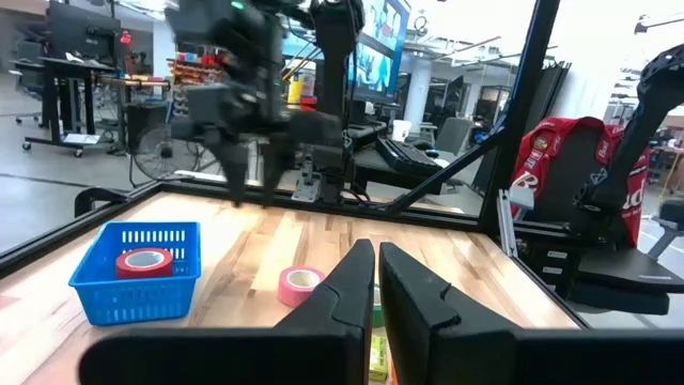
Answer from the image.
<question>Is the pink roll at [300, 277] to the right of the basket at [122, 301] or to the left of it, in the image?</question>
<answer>right</answer>
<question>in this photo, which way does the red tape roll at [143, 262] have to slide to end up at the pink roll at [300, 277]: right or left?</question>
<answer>right</answer>
